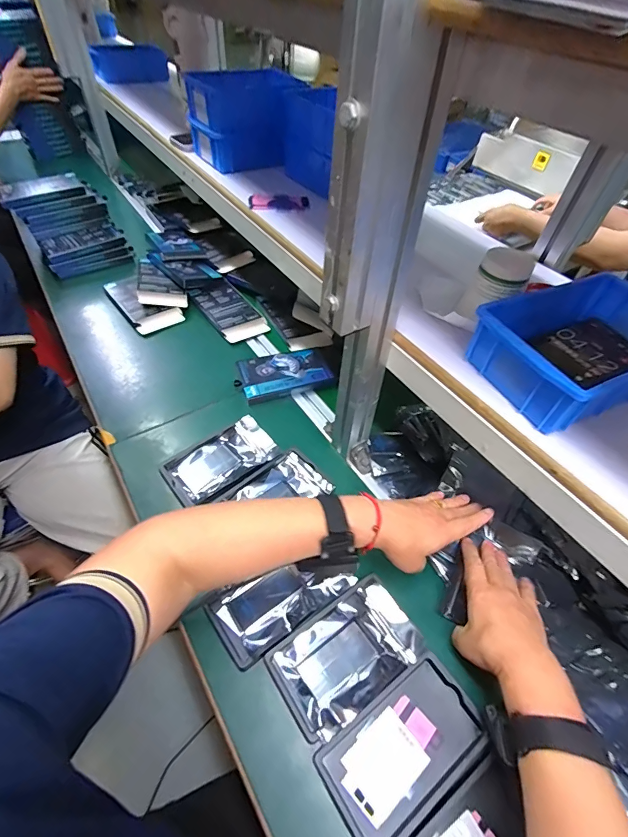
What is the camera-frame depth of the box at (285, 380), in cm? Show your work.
Opposite edges: (240, 384), (329, 365)
True size across the view ≈ 16.3 cm
Size in the image = √((329 − 240)² + (384 − 365)²) = 91 px
Focal length ≈ 390 px
Distance from the camera = focal length × true size / size in the image = 390 × 16.3 / 91 = 69.9 cm
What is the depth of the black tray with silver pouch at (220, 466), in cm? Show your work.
Opposite edges: (172, 492), (268, 435)
True size across the view ≈ 16.8 cm
Size in the image = √((268 − 172)² + (492 − 435)²) = 112 px
Distance from the camera = focal length × true size / size in the image = 390 × 16.8 / 112 = 58.5 cm
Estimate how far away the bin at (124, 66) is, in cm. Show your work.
Opposite edges: (92, 63), (167, 63)
True size across the view ≈ 20.5 cm
Size in the image = 167 − 92 = 75 px
Distance from the camera = focal length × true size / size in the image = 390 × 20.5 / 75 = 106.6 cm
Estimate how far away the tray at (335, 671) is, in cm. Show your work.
Opposite edges: (287, 706), (405, 613)
True size across the view ≈ 16.7 cm
Size in the image = √((405 − 287)² + (706 − 613)²) = 150 px
Distance from the camera = focal length × true size / size in the image = 390 × 16.7 / 150 = 43.4 cm
